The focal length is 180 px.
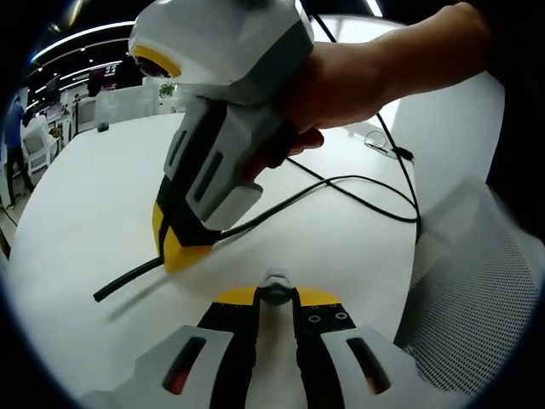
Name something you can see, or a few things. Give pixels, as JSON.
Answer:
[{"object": "white table", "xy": [77, 214]}]

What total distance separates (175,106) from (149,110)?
235.5cm

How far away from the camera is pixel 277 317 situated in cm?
12.1

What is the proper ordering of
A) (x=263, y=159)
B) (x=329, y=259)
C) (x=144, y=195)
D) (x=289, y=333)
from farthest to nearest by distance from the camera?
1. (x=144, y=195)
2. (x=329, y=259)
3. (x=289, y=333)
4. (x=263, y=159)

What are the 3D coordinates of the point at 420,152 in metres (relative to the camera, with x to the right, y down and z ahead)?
(1.798, -0.669, 1.618)

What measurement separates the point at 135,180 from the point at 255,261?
247 mm

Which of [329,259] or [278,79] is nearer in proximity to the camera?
[278,79]

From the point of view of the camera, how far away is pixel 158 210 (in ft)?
0.346

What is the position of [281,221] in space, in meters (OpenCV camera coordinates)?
(0.008, 0.019, 0.227)

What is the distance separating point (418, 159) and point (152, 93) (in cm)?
271.3

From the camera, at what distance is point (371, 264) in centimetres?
18.7

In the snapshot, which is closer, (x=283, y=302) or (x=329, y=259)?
(x=283, y=302)

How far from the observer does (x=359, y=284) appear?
0.161 m

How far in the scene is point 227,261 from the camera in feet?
0.524

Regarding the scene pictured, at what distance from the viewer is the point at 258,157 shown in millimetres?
73

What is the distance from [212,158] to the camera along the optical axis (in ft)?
0.251

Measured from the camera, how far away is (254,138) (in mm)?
65

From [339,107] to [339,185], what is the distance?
0.297m
